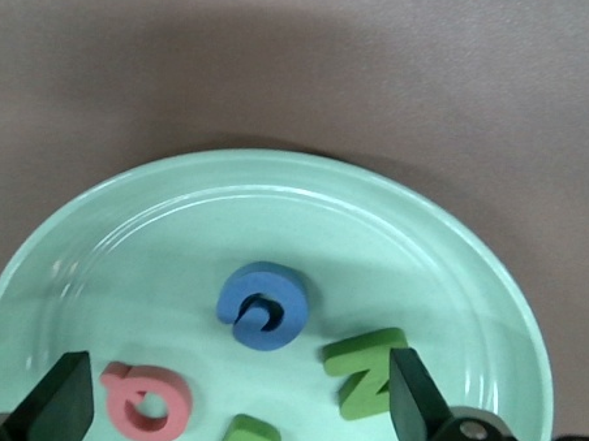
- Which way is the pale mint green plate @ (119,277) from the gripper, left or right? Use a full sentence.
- Aligning the TCP with the pale mint green plate @ (119,277) requires a shift to the left.
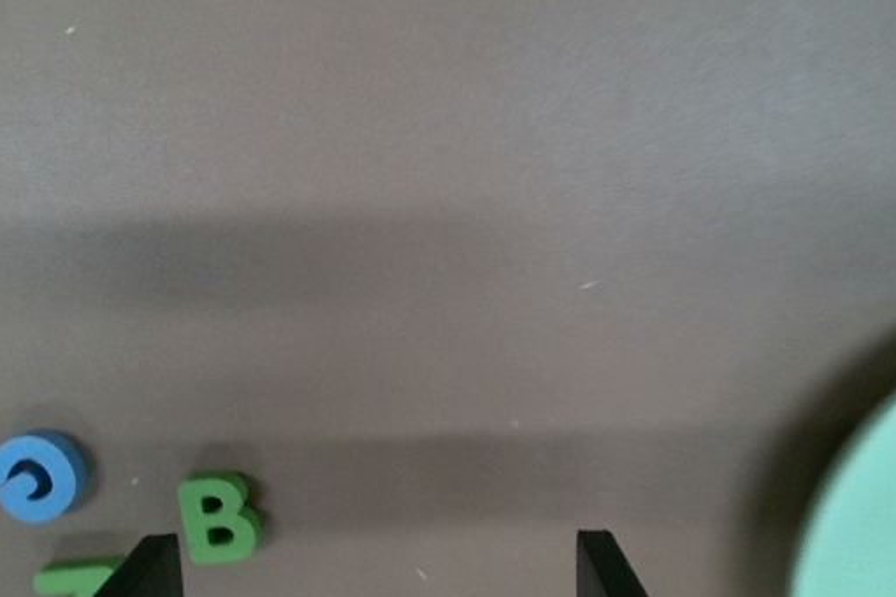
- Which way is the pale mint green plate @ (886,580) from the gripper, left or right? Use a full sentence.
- Aligning the TCP with the pale mint green plate @ (886,580) requires a shift to the right.
